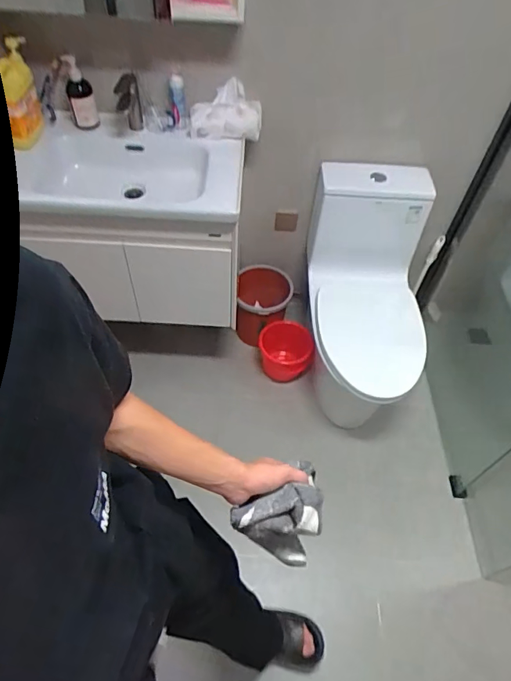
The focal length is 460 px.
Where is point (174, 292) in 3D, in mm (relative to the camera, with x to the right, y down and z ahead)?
(-271, -160, 1544)

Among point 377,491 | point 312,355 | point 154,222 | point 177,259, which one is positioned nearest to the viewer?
point 154,222

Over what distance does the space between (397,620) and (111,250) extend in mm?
1459

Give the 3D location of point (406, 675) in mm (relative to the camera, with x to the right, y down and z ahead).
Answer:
(452, 1002, 1378)

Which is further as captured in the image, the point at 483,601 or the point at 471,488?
the point at 471,488

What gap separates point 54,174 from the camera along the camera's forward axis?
1.368 meters

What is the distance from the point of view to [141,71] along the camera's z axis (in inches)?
53.24

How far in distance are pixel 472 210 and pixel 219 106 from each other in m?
1.134

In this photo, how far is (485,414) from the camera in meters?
2.252

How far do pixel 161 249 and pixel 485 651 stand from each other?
5.262ft

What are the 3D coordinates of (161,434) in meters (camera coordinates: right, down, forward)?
(-0.118, 0.118, 0.578)

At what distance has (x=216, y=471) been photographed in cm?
61.4

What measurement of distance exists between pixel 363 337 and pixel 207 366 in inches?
26.88

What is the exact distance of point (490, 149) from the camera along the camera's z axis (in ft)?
5.494

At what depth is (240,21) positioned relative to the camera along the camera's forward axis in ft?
3.722

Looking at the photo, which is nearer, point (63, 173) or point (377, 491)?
point (63, 173)

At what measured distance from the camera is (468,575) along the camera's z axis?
1.502 metres

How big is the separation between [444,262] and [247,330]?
0.964 meters

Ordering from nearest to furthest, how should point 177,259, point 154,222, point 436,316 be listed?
point 154,222
point 177,259
point 436,316

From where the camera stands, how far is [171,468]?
0.591m

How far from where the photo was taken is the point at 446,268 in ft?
6.981

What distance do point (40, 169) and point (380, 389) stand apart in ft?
4.580

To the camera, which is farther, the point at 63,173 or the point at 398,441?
the point at 398,441
